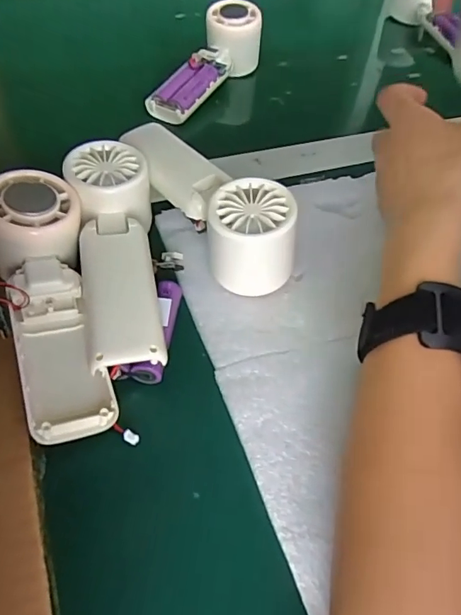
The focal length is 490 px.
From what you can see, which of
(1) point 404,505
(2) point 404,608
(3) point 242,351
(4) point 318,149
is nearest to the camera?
(2) point 404,608

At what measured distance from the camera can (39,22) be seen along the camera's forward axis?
603mm

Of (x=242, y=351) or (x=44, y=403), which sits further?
(x=242, y=351)

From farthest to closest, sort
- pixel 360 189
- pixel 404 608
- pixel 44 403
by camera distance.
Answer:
pixel 360 189 → pixel 44 403 → pixel 404 608

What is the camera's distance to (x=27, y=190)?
11.66 inches

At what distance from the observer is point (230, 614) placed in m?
0.221

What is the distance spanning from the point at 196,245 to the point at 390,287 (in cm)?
14.5

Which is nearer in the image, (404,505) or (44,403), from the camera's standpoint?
(404,505)

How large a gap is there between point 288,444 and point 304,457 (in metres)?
0.011

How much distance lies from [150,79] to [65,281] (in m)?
0.446

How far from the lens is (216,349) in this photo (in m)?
0.294

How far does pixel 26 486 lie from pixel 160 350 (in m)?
0.093

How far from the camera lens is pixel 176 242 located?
0.349m

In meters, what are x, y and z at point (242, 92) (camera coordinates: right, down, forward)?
(0.014, -0.237, 0.535)

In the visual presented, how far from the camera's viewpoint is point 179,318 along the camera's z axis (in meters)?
0.314

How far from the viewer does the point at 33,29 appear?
23.75 inches

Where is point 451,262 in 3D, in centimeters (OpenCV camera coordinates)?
(10.9, -2.2, 23.9)

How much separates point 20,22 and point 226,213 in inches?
19.54

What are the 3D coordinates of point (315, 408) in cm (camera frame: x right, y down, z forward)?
(4.7, 5.6, 27.0)

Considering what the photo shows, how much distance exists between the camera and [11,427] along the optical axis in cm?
25.5

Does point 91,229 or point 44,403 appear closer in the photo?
point 44,403

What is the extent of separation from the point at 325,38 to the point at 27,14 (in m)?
0.482

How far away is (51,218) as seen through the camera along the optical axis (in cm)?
29.1
